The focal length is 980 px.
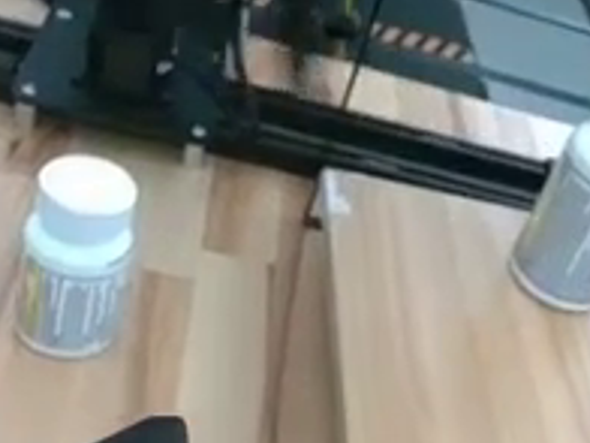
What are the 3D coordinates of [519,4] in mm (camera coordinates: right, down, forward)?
(781, -749, 3374)

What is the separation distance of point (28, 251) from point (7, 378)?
0.064 m

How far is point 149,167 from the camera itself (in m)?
0.657

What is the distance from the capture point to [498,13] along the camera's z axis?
3.291 metres

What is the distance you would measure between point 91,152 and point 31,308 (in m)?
0.174

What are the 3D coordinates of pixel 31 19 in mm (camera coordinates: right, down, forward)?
(-187, -145, 755)

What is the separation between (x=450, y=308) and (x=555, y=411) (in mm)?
85

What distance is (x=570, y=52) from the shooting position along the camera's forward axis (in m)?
3.222

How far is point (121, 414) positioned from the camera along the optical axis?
0.492m

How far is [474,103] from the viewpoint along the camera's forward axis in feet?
2.775

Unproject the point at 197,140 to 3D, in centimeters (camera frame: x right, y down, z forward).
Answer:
(-6.2, -5.2, 66.6)

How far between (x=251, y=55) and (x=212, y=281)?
0.264 metres

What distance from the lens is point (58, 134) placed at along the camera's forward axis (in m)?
0.660

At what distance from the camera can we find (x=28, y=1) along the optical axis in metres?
0.772

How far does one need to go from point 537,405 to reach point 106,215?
0.240 meters

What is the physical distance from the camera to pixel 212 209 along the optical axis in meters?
0.641

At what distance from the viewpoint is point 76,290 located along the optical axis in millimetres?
484

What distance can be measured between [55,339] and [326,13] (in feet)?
0.766
